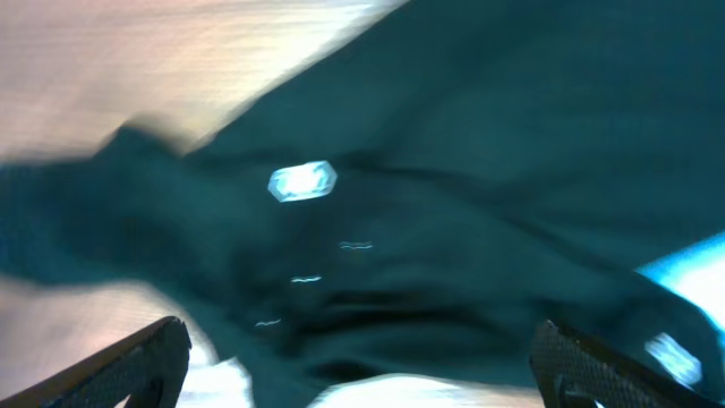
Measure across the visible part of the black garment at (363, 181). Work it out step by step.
Actual size ≈ 23.0 cm
Edge pixels: (360, 36), (367, 375)
Size in pixels = √((367 − 360)² + (375 − 36)²) = 339 px
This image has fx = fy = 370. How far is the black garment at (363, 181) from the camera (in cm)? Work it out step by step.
Distance = focal length × actual size ÷ size in pixels = 370 × 23.0 ÷ 339 = 25.1 cm
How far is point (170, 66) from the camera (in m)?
0.248
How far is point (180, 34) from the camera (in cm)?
24.6
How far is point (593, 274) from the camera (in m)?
0.247
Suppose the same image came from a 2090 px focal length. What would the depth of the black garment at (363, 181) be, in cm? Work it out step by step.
Distance = focal length × actual size ÷ size in pixels = 2090 × 23.0 ÷ 339 = 141.8 cm
